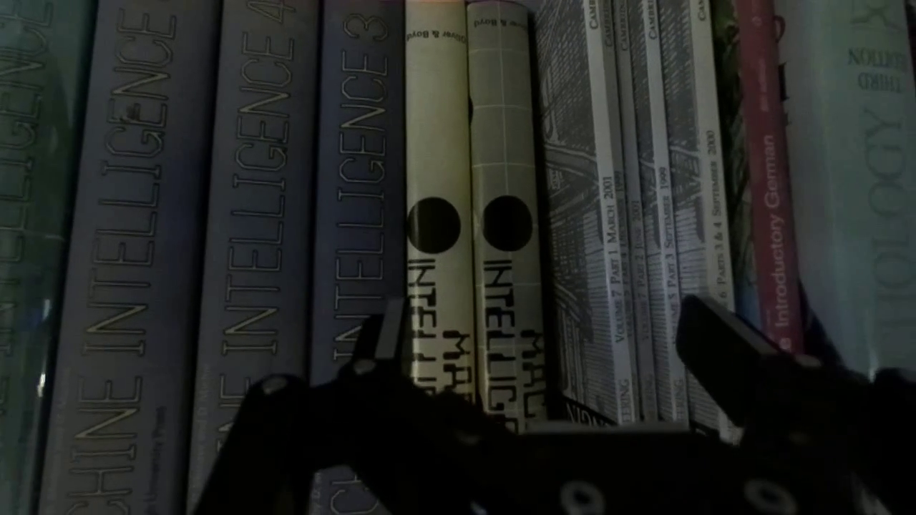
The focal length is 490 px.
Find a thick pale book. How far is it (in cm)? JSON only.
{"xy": [440, 254], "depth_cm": 20.1}
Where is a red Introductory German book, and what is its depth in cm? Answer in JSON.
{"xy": [761, 106], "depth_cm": 17.2}
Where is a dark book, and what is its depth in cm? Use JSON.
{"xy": [116, 453], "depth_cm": 16.7}
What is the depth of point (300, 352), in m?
0.189
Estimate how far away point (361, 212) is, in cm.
19.7
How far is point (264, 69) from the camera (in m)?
0.193
